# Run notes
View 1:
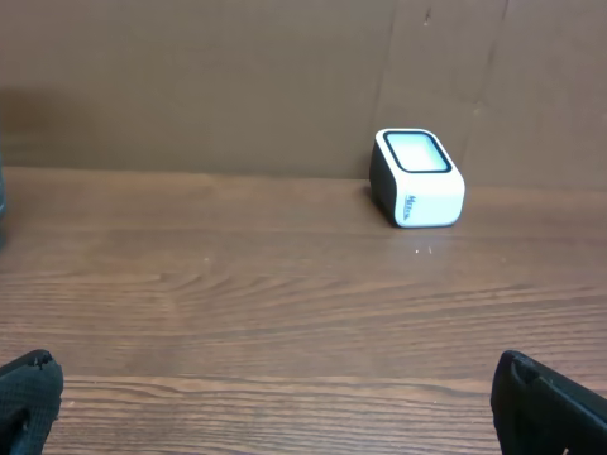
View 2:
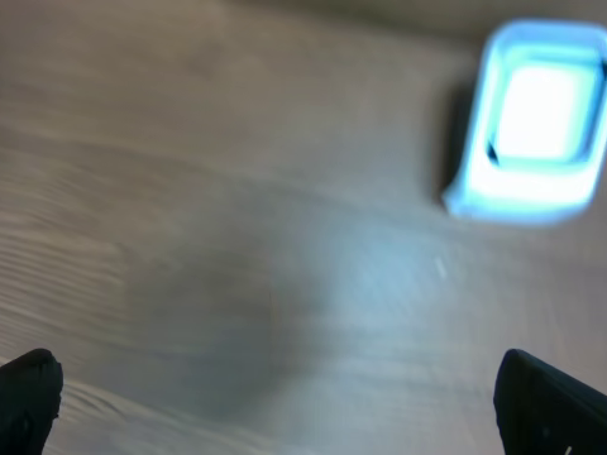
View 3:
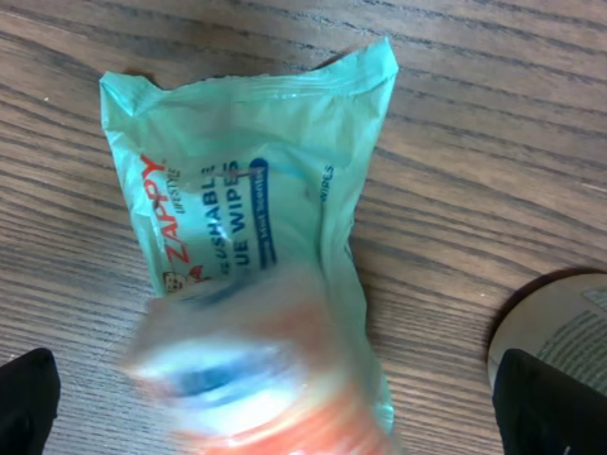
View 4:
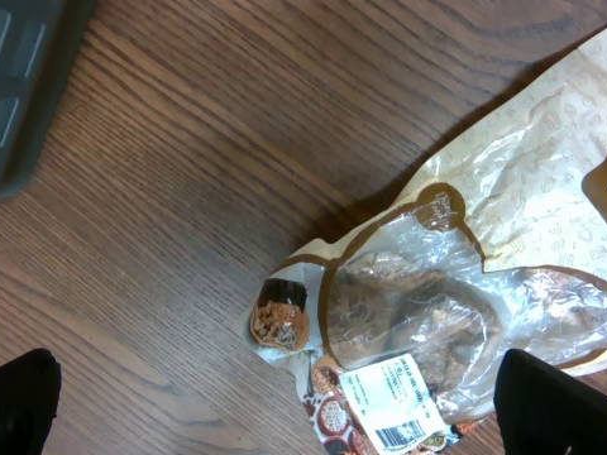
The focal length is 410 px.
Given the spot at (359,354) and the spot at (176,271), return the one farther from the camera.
the spot at (176,271)
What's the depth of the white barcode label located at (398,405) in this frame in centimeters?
roughly 21.2cm
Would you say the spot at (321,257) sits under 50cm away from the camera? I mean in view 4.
yes
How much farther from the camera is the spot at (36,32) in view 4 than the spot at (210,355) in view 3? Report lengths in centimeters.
8.7cm
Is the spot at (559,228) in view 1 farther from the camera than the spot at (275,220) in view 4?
yes
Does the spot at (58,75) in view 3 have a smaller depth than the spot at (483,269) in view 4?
yes
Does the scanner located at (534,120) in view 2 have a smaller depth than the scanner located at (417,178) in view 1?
yes
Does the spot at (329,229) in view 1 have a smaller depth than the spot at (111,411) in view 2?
no
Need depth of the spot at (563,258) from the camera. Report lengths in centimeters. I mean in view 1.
roughly 46.9cm
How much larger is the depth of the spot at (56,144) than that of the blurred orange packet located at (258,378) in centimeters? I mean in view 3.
roughly 3.5cm
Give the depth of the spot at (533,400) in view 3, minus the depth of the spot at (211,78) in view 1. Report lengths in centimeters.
-47.9cm
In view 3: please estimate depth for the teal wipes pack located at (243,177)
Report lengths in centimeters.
roughly 9.9cm
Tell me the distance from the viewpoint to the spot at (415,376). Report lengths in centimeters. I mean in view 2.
roughly 33.7cm
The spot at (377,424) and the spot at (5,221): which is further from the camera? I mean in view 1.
the spot at (5,221)
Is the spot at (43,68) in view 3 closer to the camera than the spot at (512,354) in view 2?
no
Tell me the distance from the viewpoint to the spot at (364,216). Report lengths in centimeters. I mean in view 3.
roughly 14.2cm
